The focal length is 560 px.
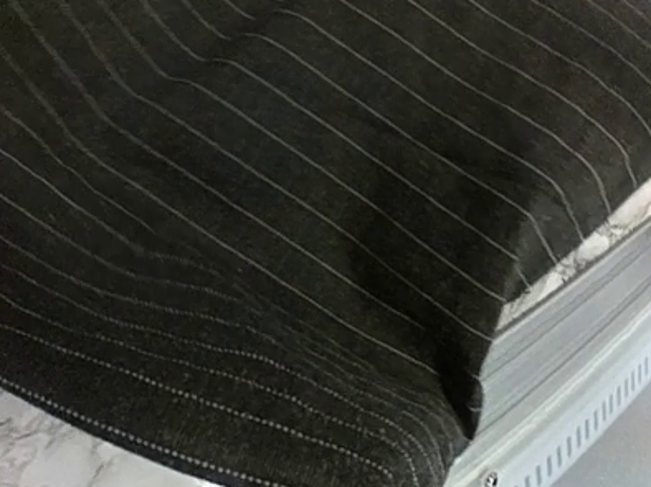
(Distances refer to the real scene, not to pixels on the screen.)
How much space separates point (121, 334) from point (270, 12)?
0.113 m

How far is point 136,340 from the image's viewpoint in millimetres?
135

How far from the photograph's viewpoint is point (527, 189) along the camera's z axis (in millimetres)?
159

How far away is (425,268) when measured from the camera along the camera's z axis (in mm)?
168

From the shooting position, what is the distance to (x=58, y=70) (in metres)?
0.152

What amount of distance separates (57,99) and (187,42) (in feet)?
0.151

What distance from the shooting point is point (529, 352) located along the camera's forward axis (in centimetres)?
28.4

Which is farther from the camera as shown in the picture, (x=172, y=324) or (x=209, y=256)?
(x=209, y=256)

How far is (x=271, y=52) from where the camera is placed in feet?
0.560

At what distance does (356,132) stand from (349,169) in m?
0.012

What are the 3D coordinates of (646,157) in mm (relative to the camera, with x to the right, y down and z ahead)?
(102, -28, 156)

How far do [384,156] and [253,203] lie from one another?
0.043 m

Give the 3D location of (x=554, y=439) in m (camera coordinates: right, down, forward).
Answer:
(0.138, 0.122, 0.308)

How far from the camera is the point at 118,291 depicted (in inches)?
5.85

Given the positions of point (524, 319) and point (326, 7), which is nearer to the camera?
point (326, 7)

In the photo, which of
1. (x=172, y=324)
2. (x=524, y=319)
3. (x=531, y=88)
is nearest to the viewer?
(x=172, y=324)

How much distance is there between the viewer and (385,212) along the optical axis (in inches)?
6.76

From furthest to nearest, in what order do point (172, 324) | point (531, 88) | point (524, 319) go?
point (524, 319) > point (531, 88) > point (172, 324)

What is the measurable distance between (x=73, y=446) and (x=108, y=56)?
0.127m

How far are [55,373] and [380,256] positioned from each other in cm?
10.0

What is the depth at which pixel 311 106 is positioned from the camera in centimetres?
17.1

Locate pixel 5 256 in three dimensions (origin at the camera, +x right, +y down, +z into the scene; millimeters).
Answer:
(-93, 4, 144)
